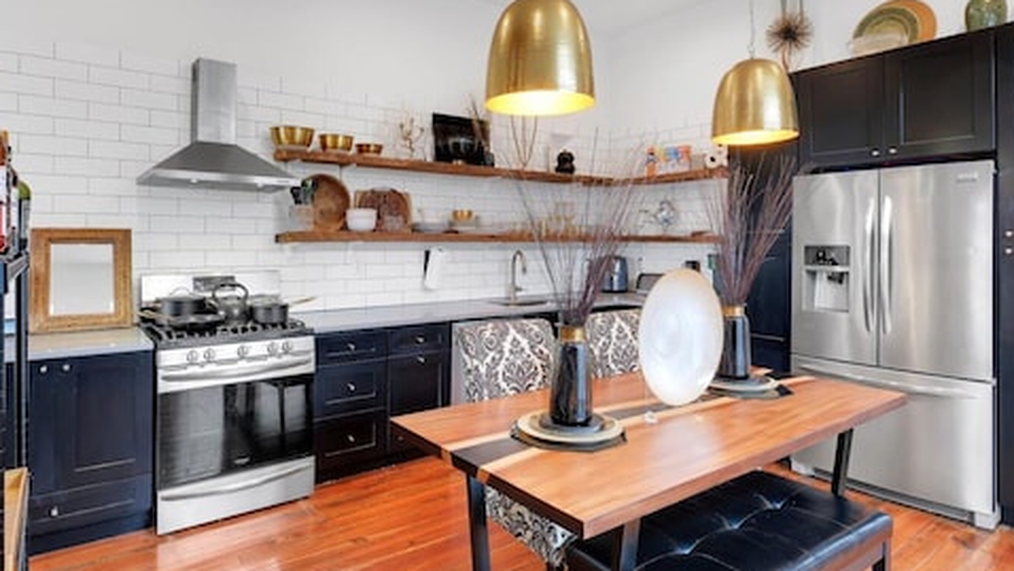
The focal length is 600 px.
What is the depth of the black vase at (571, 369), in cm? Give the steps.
Edges: (571, 324), (570, 427)
Actual size ≈ 28.5 cm
Size in pixels = √((571 − 570)² + (427 − 324)²) = 103 px
Depth = focal length × actual size ÷ size in pixels = 600 × 28.5 ÷ 103 = 166.0 cm
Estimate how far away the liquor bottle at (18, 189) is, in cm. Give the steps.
Edges: (10, 132), (20, 251)
Actual size ≈ 27.5 cm
Size in pixels = √((20 − 10)² + (251 − 132)²) = 119 px
Depth = focal length × actual size ÷ size in pixels = 600 × 27.5 ÷ 119 = 138.7 cm
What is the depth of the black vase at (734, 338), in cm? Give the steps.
Edges: (740, 305), (733, 381)
Actual size ≈ 28.4 cm
Size in pixels = √((740 − 733)² + (381 − 305)²) = 76 px
Depth = focal length × actual size ÷ size in pixels = 600 × 28.4 ÷ 76 = 224.2 cm
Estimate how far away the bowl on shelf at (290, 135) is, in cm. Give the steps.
Edges: (270, 135), (314, 137)
Actual size ≈ 26.1 cm
Size in pixels = √((314 − 270)² + (137 − 135)²) = 44 px
Depth = focal length × actual size ÷ size in pixels = 600 × 26.1 ÷ 44 = 355.9 cm
